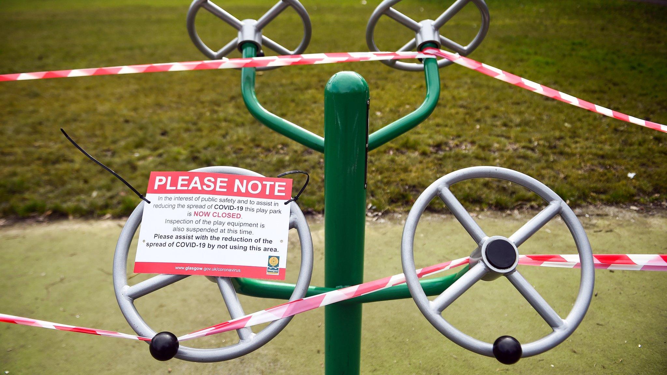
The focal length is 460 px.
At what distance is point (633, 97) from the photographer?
4.21 meters

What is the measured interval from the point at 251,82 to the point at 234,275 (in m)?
0.58

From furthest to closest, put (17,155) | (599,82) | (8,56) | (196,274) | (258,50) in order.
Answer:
(8,56)
(599,82)
(17,155)
(258,50)
(196,274)

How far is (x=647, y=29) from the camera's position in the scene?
6355 millimetres

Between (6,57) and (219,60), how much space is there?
587 cm

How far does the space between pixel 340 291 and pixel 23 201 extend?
264 cm

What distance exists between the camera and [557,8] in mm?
7582

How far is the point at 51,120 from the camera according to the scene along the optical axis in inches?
157

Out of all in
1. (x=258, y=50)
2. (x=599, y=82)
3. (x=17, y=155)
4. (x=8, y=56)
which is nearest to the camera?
(x=258, y=50)

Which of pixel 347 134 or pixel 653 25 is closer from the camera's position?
pixel 347 134

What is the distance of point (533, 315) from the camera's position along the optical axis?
1941mm

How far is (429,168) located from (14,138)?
322 cm

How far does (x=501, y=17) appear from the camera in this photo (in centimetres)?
726

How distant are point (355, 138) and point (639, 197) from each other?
251 centimetres

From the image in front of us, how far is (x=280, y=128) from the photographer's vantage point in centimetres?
117

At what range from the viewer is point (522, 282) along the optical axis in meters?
0.90

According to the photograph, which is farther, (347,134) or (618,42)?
(618,42)

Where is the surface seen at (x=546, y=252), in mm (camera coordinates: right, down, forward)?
(1051, 319, 2291)

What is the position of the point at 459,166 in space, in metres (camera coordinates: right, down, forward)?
(0.86, -0.14, 3.14)

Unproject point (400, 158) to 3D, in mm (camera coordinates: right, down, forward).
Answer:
(470, -208, 3275)

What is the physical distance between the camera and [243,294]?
1068mm

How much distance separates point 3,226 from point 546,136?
365 cm

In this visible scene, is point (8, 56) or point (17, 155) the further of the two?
point (8, 56)
